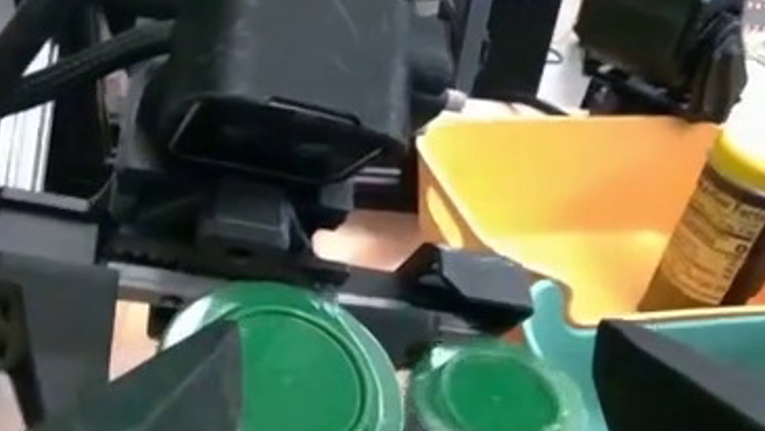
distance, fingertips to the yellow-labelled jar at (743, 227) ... 0.26 m.
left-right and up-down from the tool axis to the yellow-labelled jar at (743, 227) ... 0.17 m to the right / 0.05 m down.
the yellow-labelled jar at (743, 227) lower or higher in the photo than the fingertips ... Higher.
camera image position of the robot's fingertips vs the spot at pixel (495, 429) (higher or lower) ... Higher.
